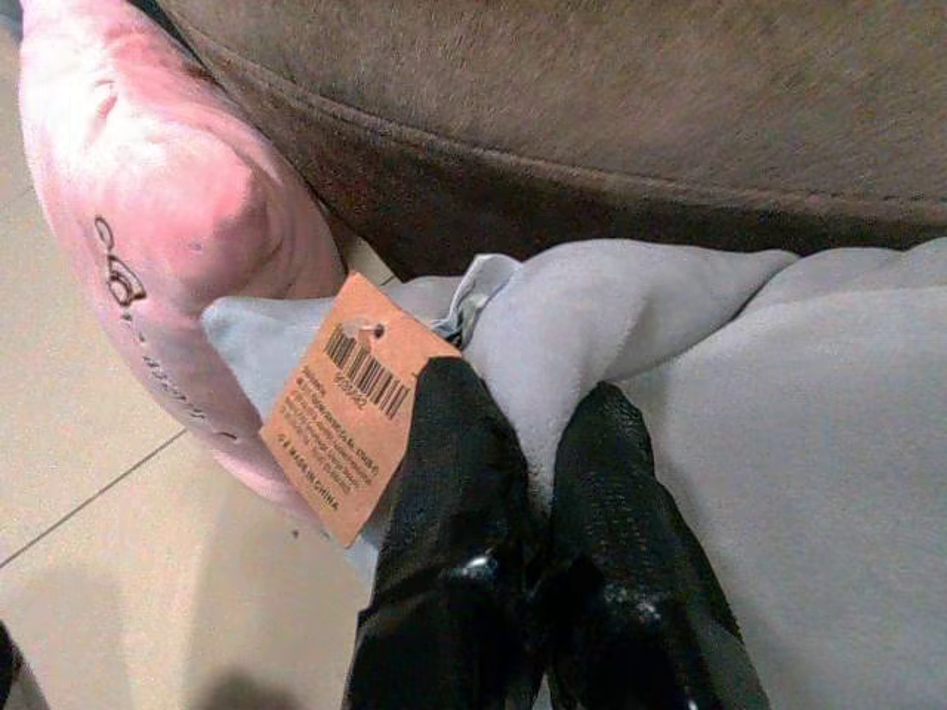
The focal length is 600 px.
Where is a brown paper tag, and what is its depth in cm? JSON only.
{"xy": [348, 401], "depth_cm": 11.7}
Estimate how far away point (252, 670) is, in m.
0.505
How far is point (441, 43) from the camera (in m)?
0.167
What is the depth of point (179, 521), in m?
0.577
